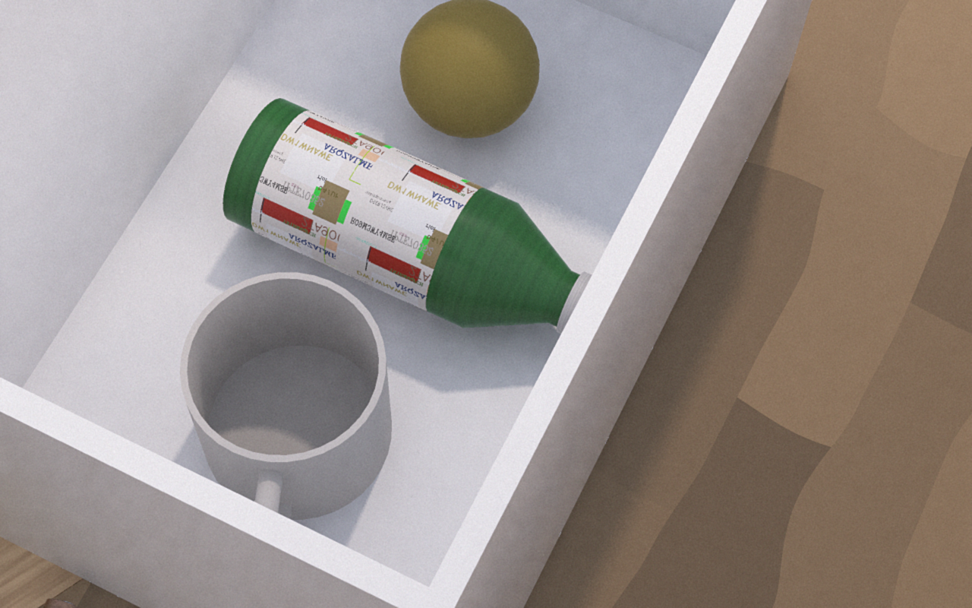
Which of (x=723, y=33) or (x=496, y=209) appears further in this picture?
(x=496, y=209)

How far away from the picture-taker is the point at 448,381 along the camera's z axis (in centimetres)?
84.0

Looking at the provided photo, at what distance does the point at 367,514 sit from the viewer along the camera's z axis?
0.813m

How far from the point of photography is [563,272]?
81.5 centimetres

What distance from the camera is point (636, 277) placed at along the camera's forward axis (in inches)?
25.94

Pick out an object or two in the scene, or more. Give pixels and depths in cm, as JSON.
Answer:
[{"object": "bottle", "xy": [396, 223], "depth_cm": 80.7}, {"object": "ball", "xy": [469, 68], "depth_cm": 83.9}]

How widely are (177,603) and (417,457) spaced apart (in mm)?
134

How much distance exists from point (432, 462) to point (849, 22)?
0.318 meters

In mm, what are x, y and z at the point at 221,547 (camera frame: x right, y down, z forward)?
(-90, 83, 619)

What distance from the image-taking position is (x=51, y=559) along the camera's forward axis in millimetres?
798

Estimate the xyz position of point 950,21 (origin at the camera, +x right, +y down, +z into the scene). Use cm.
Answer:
(23.7, -14.4, 93.1)

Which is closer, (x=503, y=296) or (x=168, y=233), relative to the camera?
(x=503, y=296)

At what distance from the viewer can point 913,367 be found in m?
0.851

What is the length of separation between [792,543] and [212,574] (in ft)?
0.918

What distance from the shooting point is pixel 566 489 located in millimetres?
751

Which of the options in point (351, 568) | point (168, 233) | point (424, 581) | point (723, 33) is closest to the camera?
point (351, 568)

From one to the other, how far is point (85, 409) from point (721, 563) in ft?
0.970

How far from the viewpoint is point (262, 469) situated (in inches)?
29.61
